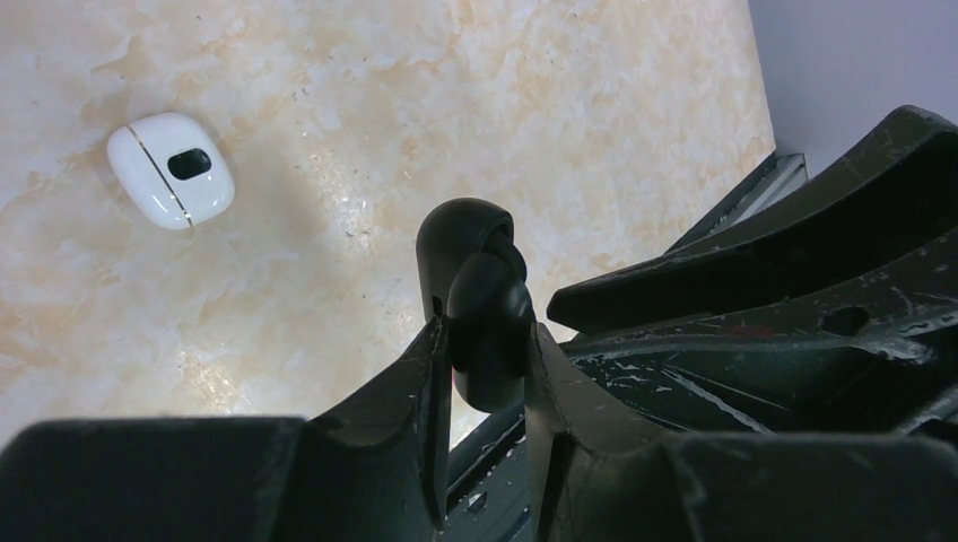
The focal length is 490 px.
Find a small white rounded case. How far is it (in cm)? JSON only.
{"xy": [167, 163], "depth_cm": 22.9}
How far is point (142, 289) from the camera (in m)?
0.25
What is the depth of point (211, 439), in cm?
3.4
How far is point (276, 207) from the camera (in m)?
0.28
